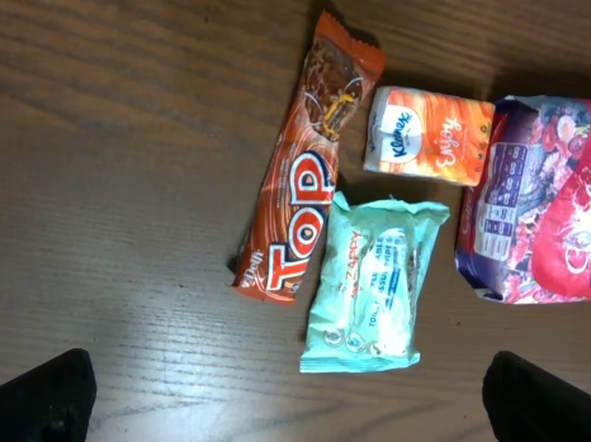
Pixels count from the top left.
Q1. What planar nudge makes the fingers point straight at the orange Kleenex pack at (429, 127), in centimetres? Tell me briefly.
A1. Adjust 8.6 cm to the right and 1.9 cm up.

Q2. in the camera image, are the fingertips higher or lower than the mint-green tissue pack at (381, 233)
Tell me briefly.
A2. In the camera image, the fingertips appear lower than the mint-green tissue pack at (381, 233).

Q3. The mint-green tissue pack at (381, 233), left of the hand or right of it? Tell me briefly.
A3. Right!

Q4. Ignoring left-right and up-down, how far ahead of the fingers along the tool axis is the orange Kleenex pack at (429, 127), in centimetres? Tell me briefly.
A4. 17.7 cm along the approach axis.

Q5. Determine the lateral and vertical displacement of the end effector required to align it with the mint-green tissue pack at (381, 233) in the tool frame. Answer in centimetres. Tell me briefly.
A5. Go 5.9 cm to the right and 4.2 cm down.

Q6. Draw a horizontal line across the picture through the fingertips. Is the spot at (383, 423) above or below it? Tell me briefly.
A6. The spot at (383, 423) appears below the fingertips in the picture.

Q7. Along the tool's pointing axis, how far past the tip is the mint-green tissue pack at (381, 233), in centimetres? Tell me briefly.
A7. Estimated 15.7 cm.

